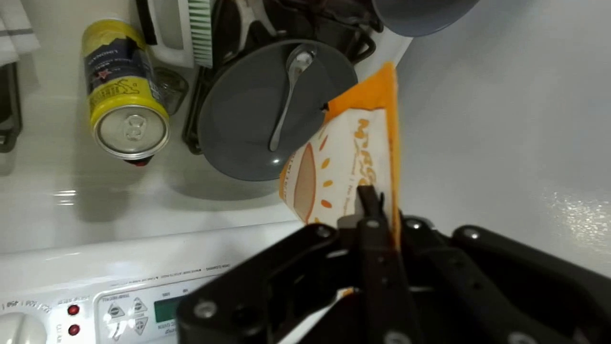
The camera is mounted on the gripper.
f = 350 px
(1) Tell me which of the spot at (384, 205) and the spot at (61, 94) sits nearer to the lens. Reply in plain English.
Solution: Of the two, the spot at (384, 205) and the spot at (61, 94), the one nearest the camera is the spot at (384, 205).
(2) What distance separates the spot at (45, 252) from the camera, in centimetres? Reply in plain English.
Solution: In this image, the depth of the spot at (45, 252) is roughly 47.1 centimeters.
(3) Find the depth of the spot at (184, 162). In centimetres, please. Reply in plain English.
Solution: The range from the camera to the spot at (184, 162) is 49.9 centimeters.
